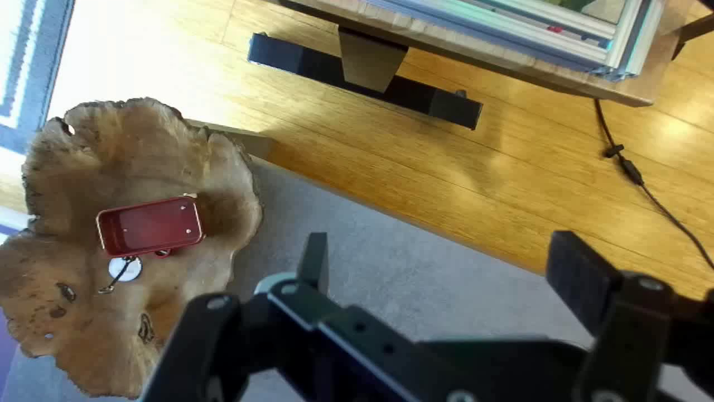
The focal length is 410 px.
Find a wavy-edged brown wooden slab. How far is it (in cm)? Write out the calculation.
Position in the image: (189, 273)
Edge pixels: (50, 356), (183, 117)
Size in the image = sqrt((183 - 50)^2 + (356 - 117)^2) = 274 px
Real size ≈ 25.6 cm
Depth = focal length * real size / size in the image = 410 * 25.6 / 274 = 38.3 cm
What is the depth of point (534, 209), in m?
1.209
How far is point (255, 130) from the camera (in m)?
1.176
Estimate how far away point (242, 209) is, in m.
0.382
